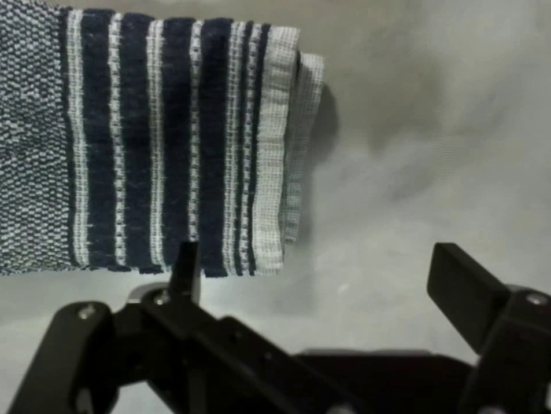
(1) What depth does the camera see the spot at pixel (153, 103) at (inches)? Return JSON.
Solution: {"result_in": 8.1}
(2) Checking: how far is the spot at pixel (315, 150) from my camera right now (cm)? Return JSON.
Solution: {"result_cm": 27.4}
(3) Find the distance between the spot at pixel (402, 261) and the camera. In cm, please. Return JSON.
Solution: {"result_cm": 30.7}
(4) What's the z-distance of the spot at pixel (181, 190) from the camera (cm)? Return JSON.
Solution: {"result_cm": 22.5}
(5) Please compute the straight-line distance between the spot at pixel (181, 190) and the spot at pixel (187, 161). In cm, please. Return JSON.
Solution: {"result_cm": 1.6}
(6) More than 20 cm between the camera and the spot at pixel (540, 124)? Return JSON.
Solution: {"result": true}
